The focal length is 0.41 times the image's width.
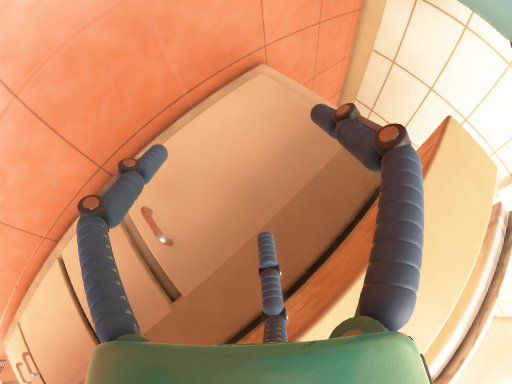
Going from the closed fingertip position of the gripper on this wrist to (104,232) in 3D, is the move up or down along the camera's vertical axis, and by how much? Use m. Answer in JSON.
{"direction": "down", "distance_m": 0.032}

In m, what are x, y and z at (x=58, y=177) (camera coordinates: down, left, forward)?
(-0.035, 0.478, 0.355)

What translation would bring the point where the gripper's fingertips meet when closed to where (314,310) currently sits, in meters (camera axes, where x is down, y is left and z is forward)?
(0.126, -0.061, 0.006)

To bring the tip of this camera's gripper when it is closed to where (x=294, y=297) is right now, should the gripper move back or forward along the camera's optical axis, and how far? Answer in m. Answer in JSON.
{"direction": "forward", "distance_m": 0.146}

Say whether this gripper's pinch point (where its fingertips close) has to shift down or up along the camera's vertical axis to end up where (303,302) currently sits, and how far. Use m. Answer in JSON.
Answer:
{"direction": "down", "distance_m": 0.152}

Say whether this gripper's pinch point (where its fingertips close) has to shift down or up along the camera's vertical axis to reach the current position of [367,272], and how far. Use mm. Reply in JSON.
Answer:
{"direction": "down", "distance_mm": 36}

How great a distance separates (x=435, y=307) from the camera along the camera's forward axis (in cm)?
13.8

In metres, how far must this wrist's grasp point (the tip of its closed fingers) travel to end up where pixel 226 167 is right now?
0.29

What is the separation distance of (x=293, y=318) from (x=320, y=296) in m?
0.04

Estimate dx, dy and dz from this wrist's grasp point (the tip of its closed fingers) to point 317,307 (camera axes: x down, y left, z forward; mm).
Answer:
(123, -64, 7)

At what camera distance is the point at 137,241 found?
1.382 feet

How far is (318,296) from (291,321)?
0.04 m

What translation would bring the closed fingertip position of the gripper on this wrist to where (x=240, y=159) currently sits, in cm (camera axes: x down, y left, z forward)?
(-5.5, 2.6, 28.3)

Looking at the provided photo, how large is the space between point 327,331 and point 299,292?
0.17 metres

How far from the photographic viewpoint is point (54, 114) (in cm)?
26.7

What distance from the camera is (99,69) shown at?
0.949 feet

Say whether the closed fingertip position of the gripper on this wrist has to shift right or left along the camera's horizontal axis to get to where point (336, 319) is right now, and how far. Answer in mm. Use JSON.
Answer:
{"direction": "right", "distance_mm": 76}

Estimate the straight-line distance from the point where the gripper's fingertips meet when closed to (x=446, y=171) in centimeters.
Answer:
24.5

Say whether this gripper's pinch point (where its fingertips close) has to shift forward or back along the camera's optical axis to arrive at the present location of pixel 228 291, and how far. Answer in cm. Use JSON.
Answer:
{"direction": "forward", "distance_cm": 18.7}

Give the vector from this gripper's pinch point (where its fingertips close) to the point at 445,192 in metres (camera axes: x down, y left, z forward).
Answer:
(0.015, -0.229, 0.013)
